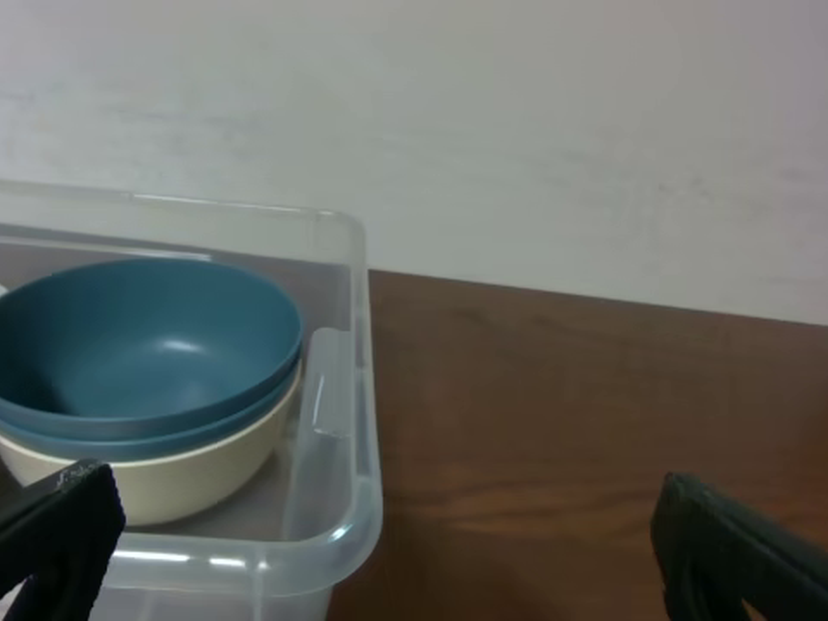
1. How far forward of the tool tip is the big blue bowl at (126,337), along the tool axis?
0.236 m
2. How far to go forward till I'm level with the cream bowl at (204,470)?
0.128 m
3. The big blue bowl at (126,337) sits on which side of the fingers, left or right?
left
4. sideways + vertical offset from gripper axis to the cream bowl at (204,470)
left by 0.079 m, down by 0.101 m
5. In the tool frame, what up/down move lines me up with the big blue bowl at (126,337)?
down by 0.090 m
